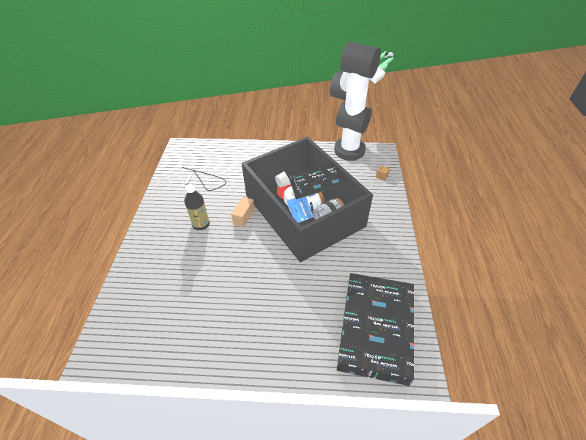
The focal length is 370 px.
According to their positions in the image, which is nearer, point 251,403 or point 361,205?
point 251,403

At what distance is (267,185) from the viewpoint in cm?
152.2

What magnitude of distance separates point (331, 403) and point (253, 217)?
800 mm

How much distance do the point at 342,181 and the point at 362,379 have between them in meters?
0.68

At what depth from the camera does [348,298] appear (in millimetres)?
1130

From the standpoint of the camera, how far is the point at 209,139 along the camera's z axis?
1764mm

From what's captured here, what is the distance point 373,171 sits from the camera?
5.239ft

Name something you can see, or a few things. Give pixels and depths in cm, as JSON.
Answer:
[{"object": "cube", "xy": [382, 173], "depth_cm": 153.6}, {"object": "box", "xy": [242, 212], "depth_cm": 136.7}, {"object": "bottle", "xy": [196, 208], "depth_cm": 130.2}]

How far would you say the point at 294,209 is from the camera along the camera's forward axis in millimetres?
1293

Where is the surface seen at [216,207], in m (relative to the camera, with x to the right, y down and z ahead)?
(-0.304, -0.048, 1.464)

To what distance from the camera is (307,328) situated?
112.3 centimetres

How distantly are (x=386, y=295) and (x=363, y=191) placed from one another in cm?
36.5

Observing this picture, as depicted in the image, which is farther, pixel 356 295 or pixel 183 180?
pixel 183 180

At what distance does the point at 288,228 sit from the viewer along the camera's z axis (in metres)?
1.24

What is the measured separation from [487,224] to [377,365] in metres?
1.93

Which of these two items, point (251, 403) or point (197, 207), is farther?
point (197, 207)

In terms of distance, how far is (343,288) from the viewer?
3.981 feet

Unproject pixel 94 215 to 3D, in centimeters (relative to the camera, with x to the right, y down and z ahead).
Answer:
(-141.2, -3.4, 262.6)
